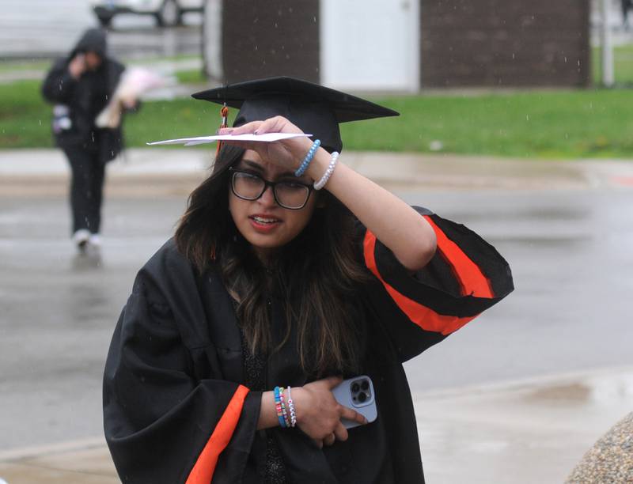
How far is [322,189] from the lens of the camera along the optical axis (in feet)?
8.95

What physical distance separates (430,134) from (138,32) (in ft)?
62.9

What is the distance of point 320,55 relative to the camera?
2158 centimetres

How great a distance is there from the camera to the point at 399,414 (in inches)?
109

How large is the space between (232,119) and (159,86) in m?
2.77

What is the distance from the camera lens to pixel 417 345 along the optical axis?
2.76 meters

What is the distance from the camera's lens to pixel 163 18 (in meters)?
35.1

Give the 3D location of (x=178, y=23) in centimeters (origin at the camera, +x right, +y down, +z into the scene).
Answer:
(-405, -642, 3566)

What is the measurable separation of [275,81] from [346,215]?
14.2 inches

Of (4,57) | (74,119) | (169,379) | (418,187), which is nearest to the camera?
(169,379)

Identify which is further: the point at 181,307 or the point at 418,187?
the point at 418,187

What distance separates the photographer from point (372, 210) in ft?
8.46

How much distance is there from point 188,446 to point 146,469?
119 millimetres

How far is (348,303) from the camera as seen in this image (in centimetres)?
274

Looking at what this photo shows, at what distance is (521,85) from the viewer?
21.6 m

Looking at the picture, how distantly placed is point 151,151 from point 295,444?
46.0 ft

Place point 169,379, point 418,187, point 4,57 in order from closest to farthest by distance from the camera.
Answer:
point 169,379 < point 418,187 < point 4,57

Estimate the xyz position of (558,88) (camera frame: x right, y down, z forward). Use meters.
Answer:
(4.26, -2.70, 21.42)

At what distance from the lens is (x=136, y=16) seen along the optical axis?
3534 centimetres

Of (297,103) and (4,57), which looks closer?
(297,103)

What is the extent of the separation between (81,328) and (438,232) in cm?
509

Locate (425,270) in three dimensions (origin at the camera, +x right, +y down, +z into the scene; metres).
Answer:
(0.24, 0.06, 2.67)
